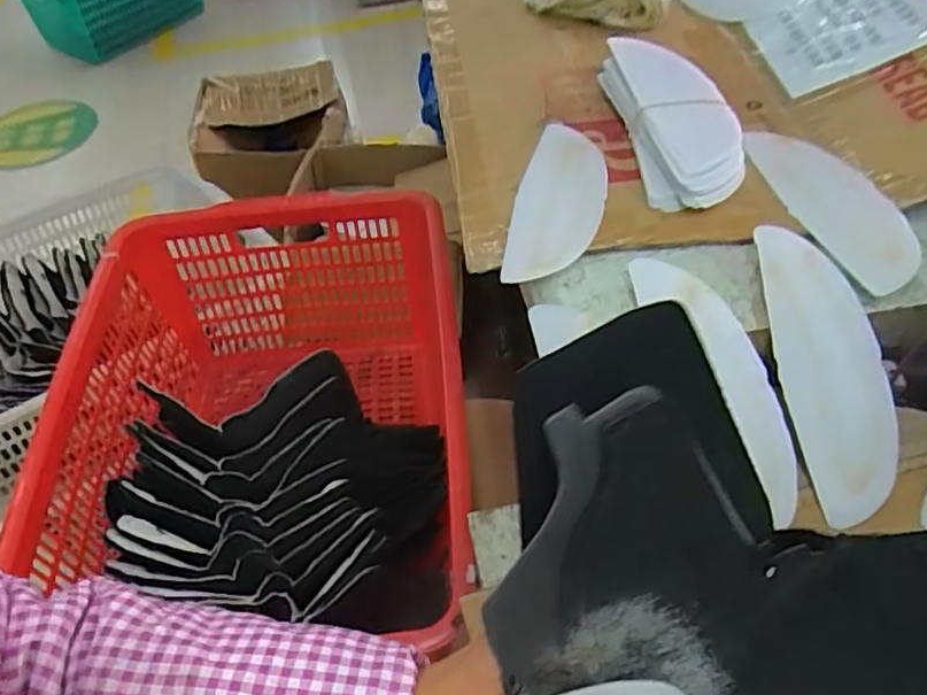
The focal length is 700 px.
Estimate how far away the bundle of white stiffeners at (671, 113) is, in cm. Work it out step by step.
Opposite edges: (636, 37), (705, 209)
True size ≈ 16.4 cm
Apparent size = √((705 - 636)² + (209 - 37)²) = 185 px
Distance = focal length × true size / apparent size = 700 × 16.4 / 185 = 62.1 cm
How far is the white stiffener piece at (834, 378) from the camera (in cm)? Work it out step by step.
Opposite edges: (782, 228), (860, 524)
True size ≈ 21.6 cm
Apparent size = √((860 - 782)² + (524 - 228)²) = 306 px
Distance = focal length × true size / apparent size = 700 × 21.6 / 306 = 49.4 cm
